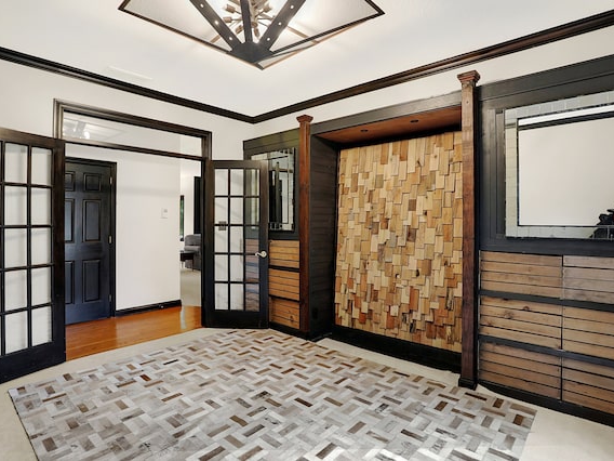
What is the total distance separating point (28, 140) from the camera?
3.05 m

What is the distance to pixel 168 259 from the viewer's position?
5478mm

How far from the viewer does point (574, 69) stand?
2516 millimetres

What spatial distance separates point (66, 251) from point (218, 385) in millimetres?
3044

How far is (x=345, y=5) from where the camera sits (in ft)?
7.45

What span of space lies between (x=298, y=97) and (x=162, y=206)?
8.91ft

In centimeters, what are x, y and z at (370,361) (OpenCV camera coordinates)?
(60, 125, 346)

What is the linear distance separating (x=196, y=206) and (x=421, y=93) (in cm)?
782

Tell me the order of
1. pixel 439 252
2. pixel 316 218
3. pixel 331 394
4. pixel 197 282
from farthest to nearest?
pixel 197 282, pixel 316 218, pixel 439 252, pixel 331 394

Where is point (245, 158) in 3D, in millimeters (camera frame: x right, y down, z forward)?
(-819, -961, 4873)

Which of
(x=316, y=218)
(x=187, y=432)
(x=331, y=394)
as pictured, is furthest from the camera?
(x=316, y=218)

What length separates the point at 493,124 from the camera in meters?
2.84

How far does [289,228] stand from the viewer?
430cm

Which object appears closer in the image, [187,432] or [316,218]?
[187,432]

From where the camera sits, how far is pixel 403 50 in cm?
294

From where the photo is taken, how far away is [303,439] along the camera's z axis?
7.21ft

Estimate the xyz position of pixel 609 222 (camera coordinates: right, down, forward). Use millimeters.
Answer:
(1969, -52, 2377)

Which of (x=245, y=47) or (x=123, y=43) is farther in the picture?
(x=123, y=43)

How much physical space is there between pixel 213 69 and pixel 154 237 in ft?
9.46

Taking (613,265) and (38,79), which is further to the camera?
(38,79)

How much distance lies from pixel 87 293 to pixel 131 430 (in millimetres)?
3080

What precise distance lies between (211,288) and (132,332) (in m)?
1.02

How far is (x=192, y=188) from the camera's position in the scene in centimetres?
993
